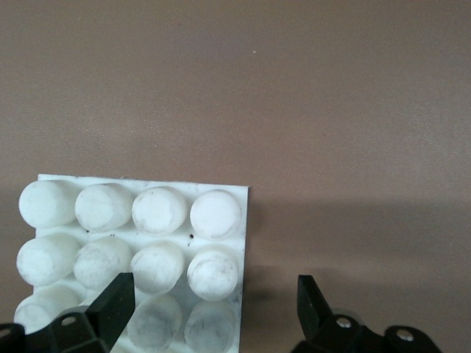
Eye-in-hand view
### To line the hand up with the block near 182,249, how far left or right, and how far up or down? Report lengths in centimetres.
2.2 cm to the left, 1.6 cm up

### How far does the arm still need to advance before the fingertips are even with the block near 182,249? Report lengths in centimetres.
0.9 cm

